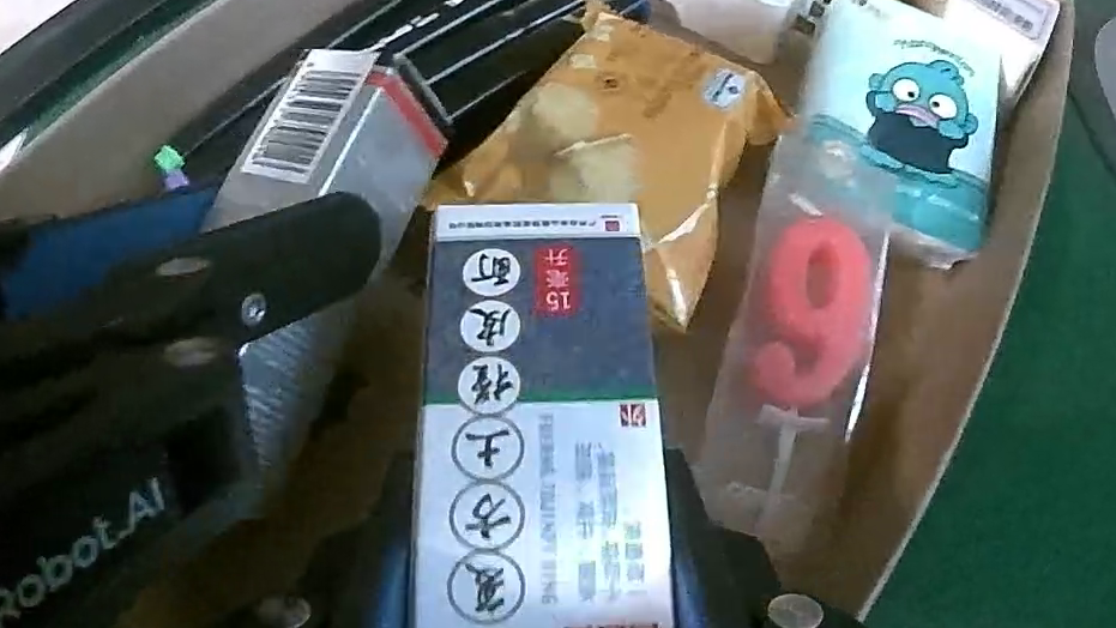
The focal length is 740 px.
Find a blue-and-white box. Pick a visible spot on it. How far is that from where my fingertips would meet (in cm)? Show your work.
Where the fingertips would meet: pixel (539, 498), depth: about 12.9 cm
Blue-and-white box: pixel (540, 439), depth: about 10.0 cm
Ahead = object depth - fingertip depth = 10.0 - 12.9 = -2.9 cm
Right of the fingertips: about 0.0 cm
Down from the fingertips: about -1.7 cm
Distance = sqrt(ahead^2 + right^2 + down^2) = sqrt((-2.9)^2 + 0.0^2 + (-1.7)^2) = 3.4 cm
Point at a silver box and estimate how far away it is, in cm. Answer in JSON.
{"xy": [318, 175], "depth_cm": 12.7}
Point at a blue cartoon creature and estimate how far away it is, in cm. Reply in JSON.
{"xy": [920, 103], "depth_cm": 16.6}
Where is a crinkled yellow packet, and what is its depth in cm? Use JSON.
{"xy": [620, 127], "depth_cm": 15.1}
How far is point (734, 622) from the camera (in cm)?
7.6
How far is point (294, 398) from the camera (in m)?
0.125
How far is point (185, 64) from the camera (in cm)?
17.8
